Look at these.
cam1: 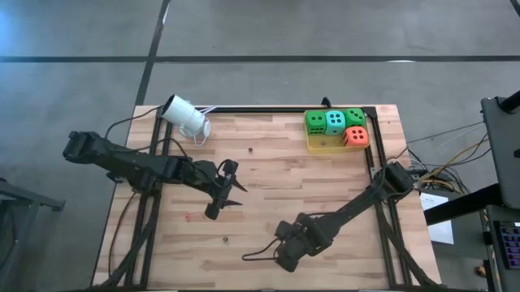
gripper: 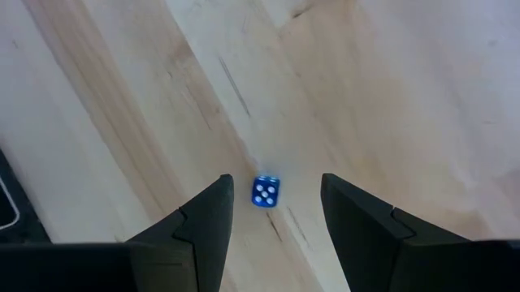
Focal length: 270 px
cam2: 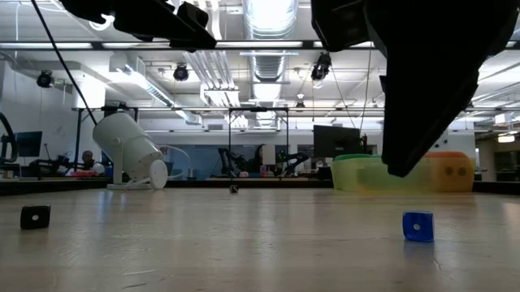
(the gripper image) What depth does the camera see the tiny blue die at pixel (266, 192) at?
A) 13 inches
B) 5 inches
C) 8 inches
B)
